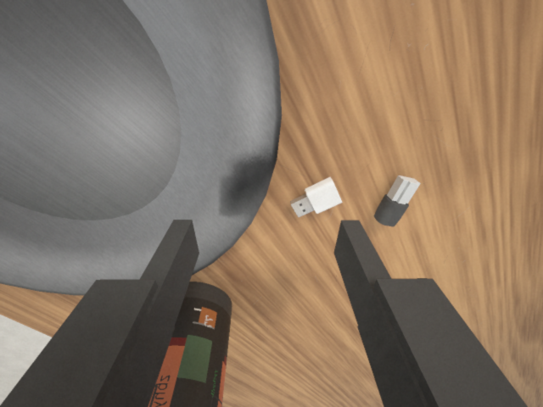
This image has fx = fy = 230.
(1) Camera-to-plug at column 316, row 198 range? Answer in mm.
Solution: 143 mm.
(2) I'd like the distance from the camera to the plate at column 130, row 132. Answer in mm.
Solution: 121 mm.
(3) For the spot at pixel column 88, row 114 and the spot at pixel column 512, row 211, whose distance to the camera is larger?
Solution: The spot at pixel column 512, row 211.
(4) Which is farther away in this picture, the spot at pixel column 425, row 147 or the spot at pixel column 321, row 356?
Solution: The spot at pixel column 321, row 356.
(5) Tell me if the spot at pixel column 16, row 249 is beyond 100 mm from the camera.
Solution: Yes.
(6) What depth does the camera see the spot at pixel column 349, row 369 at? Answer in mm.
Solution: 294 mm.
